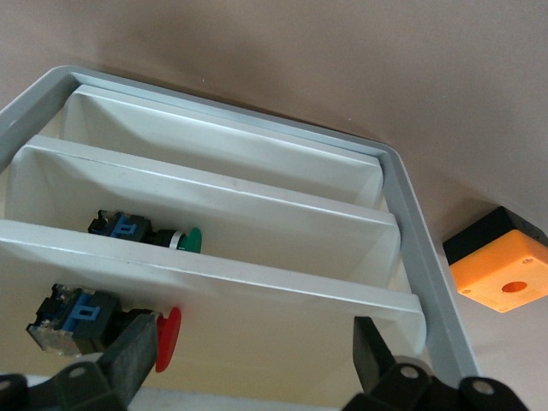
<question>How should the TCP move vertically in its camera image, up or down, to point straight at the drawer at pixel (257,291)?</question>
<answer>To face the drawer at pixel (257,291) head-on, the arm should shift in its camera frame up.</answer>
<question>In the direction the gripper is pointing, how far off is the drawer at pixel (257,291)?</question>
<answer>The remaining forward travel before the fingers are even with the drawer at pixel (257,291) is 0.021 m.</answer>
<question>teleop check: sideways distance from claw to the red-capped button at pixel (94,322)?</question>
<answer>Lining my fingers up with the red-capped button at pixel (94,322) takes a sideways move of 0.096 m left.</answer>
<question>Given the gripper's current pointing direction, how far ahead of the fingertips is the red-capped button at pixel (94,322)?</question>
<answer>In the gripper's forward direction, the gap from the tips to the red-capped button at pixel (94,322) measures 0.027 m.</answer>
